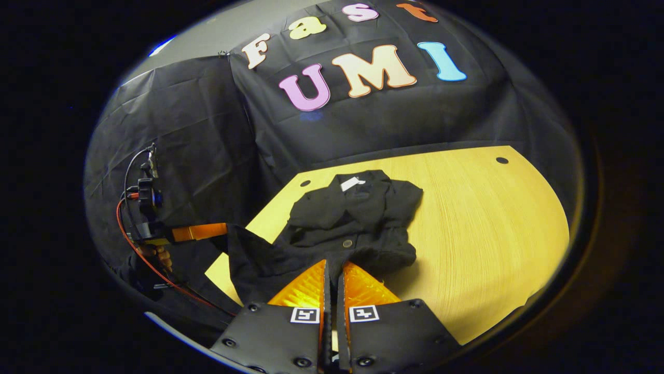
1. Which is the closer of the two, point <303, 256> or point <214, 173>?
Point <303, 256>.
2. Tell me the distance from the viewpoint to point <386, 232>.
About 33.4cm.
3. Range to point <358, 158>?
About 94.6cm.
4. Can you estimate how far point <374, 86> is from point <303, 256>?
About 85.2cm.
5. What's the depth to point <323, 296>?
About 8.8cm.
6. For the log: distance between point <323, 296> and point <386, 232>?
About 27.4cm.
7. How far does the camera sit from point <192, 151>?
About 65.0cm.
